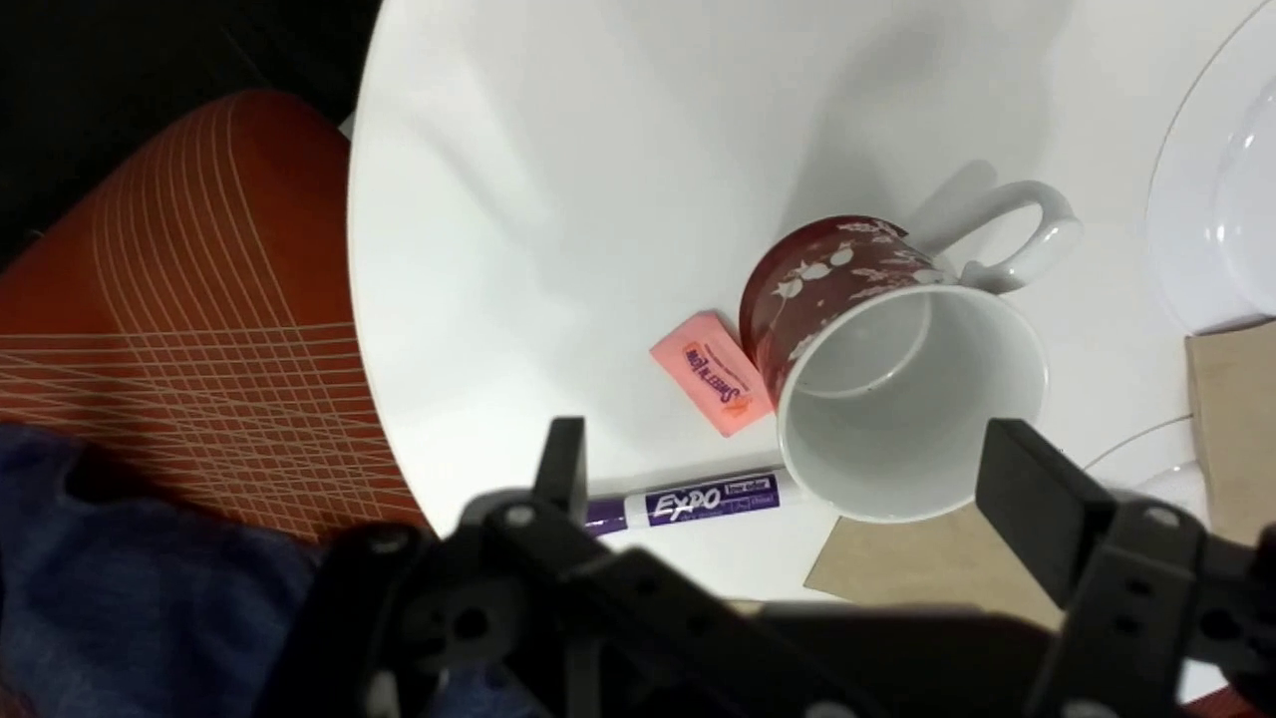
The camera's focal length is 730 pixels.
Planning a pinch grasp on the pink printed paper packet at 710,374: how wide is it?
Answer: about 3.3 cm
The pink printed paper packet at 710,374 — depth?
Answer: about 33.5 cm
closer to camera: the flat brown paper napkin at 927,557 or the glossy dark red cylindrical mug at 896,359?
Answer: the glossy dark red cylindrical mug
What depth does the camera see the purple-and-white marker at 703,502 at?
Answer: about 35.5 cm
